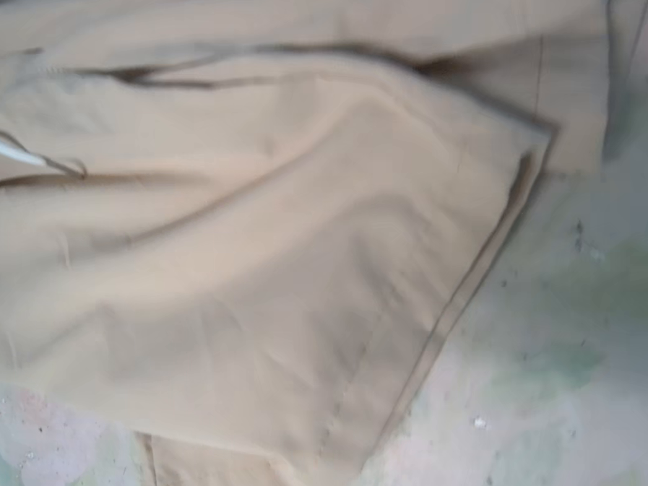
The depth at the beige leg hem near (x=387, y=410) is 7 inches.
Relative to the camera, the point at (x=501, y=248) sits at a depth of 7 inches.
The depth at the point at (x=71, y=116) is 10 inches.
The point at (x=283, y=404) sits 8 inches from the camera.
In camera coordinates, the point at (x=591, y=275) has a depth of 6 inches.
Between the point at (x=283, y=404) and the beige leg hem near (x=387, y=410), the distance is 2 inches.
Along the camera's viewing axis, the point at (x=389, y=6) is 7 inches out.
The point at (x=301, y=71) lies at roughly 8 inches from the camera.
